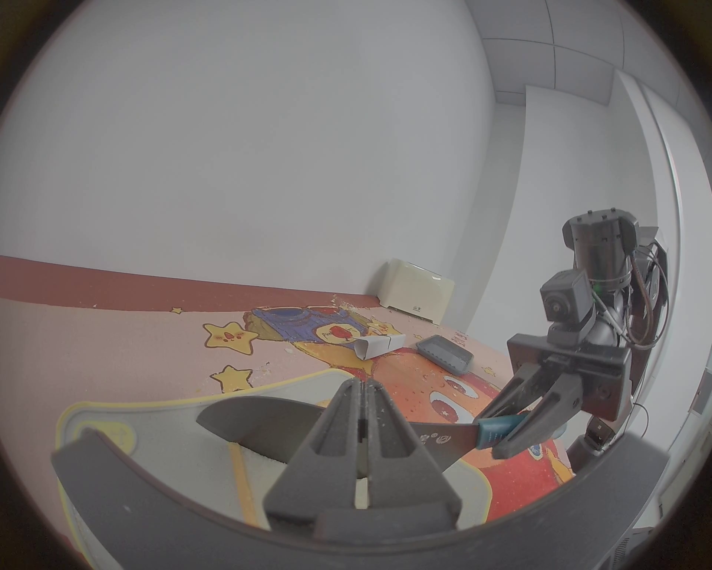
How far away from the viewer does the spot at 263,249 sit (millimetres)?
~346 mm.
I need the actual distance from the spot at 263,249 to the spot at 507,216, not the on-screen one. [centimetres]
~149.3 cm.
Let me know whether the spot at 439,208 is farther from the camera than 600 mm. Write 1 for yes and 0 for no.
1
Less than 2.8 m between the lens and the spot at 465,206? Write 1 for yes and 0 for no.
1
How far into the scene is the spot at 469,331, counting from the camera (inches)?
~48.0 in.
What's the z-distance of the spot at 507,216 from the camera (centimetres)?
~110.3 cm.
